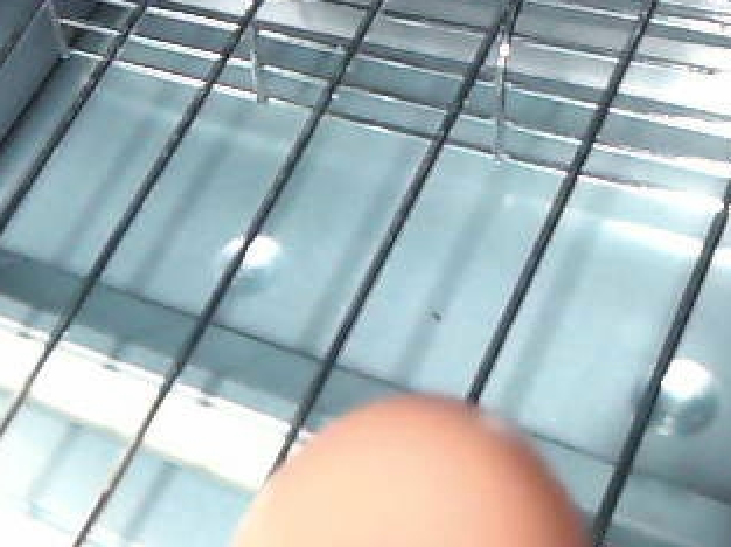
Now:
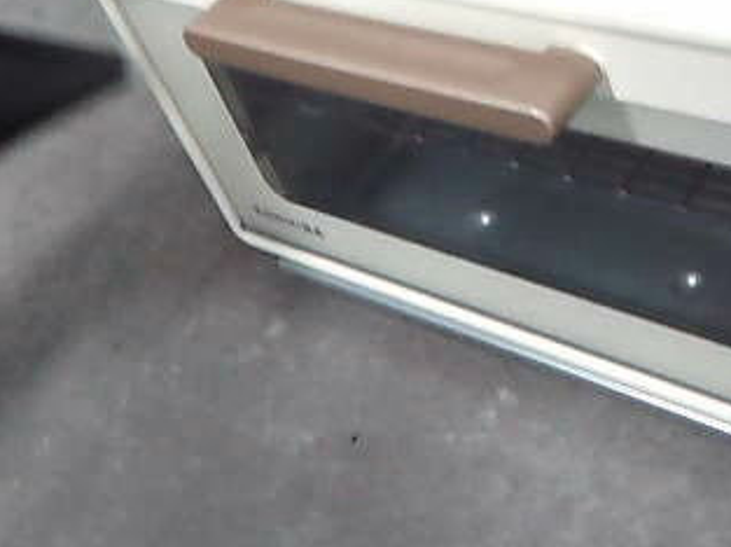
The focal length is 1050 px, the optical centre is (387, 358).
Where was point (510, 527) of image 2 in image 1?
out of view
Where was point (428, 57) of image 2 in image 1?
out of view
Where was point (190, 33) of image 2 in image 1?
out of view
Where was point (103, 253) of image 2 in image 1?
out of view
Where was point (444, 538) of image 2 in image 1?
out of view
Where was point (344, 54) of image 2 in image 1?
out of view
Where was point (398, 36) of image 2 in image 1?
out of view
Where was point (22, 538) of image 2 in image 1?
out of view
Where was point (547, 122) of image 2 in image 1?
out of view
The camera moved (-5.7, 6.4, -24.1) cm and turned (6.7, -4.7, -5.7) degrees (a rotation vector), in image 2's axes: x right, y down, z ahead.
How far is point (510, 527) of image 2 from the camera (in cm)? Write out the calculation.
Match in image 1: out of view, so can't triangulate
Estimated depth ≈ 41.7 cm
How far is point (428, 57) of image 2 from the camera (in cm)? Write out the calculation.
Match in image 1: out of view, so can't triangulate
Estimated depth ≈ 29.1 cm
